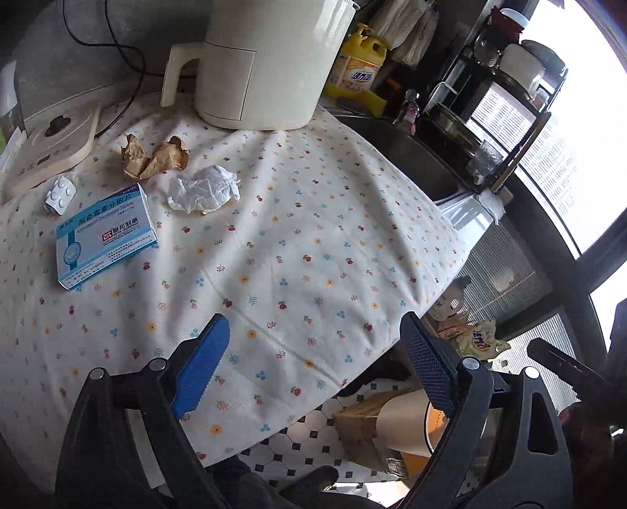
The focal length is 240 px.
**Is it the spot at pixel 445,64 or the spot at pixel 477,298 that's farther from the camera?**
The spot at pixel 477,298 is further.

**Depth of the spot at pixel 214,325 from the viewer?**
About 98 mm from the camera.

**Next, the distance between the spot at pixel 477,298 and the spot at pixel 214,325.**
I get 1082 mm.

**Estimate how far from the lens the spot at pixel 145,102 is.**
It's roughly 294 mm from the lens.

